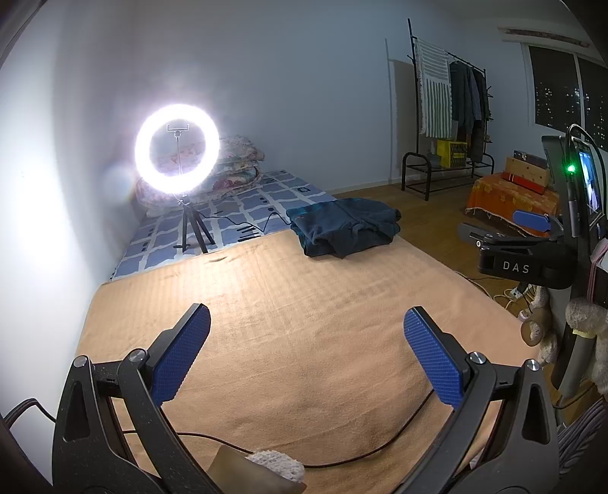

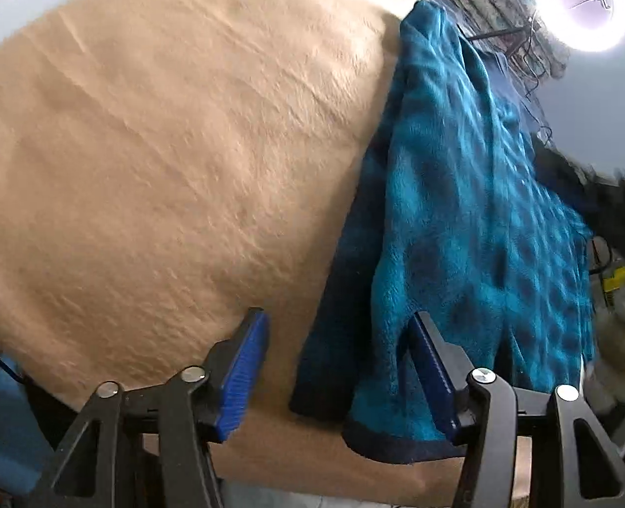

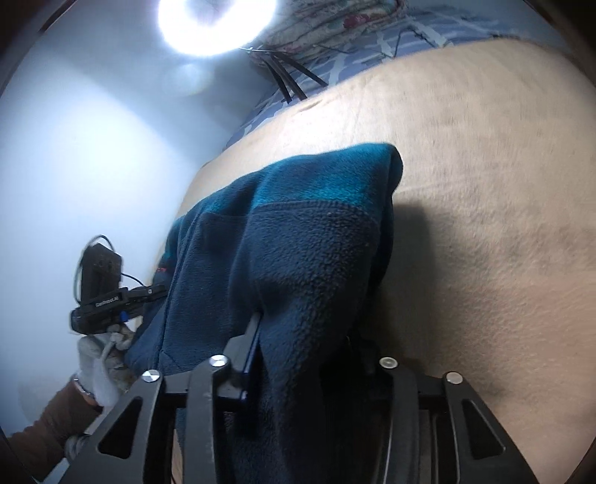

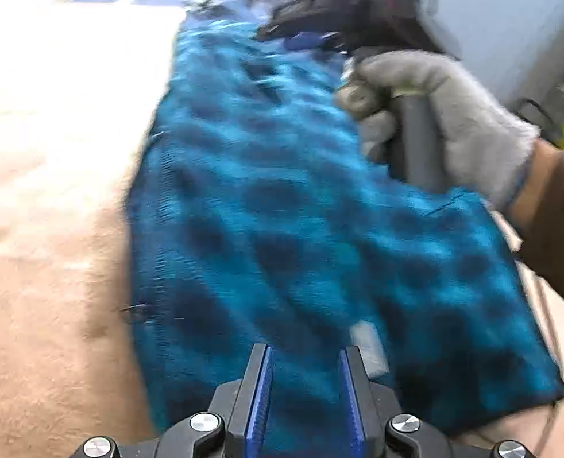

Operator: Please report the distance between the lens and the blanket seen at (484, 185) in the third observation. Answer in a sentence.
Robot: It's about 10.6cm away.
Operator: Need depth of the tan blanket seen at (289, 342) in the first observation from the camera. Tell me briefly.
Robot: Estimated at 39.8cm.
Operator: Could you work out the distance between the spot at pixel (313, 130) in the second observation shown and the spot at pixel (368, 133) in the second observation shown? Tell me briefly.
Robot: Estimated: 4.6cm.
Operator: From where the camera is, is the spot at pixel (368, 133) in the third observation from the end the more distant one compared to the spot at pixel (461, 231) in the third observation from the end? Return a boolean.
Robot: True
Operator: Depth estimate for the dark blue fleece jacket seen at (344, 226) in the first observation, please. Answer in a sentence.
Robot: It's 63.2cm away.
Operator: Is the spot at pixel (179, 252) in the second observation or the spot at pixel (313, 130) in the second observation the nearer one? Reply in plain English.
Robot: Going with the spot at pixel (179, 252) in the second observation.
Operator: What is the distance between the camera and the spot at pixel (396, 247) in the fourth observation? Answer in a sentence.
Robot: It's 28.3cm away.
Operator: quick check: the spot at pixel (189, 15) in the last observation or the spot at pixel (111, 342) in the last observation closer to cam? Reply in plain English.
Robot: Looks like the spot at pixel (111, 342) in the last observation.
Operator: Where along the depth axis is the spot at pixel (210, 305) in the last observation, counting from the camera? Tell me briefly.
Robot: Looks like 17.9cm.
